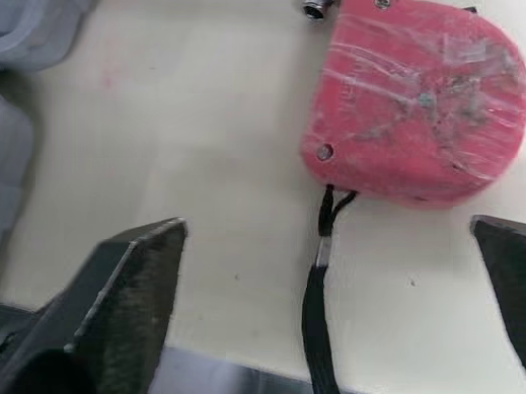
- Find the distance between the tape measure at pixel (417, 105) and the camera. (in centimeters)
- 10.7cm.
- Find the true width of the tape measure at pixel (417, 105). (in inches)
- 2.2in.
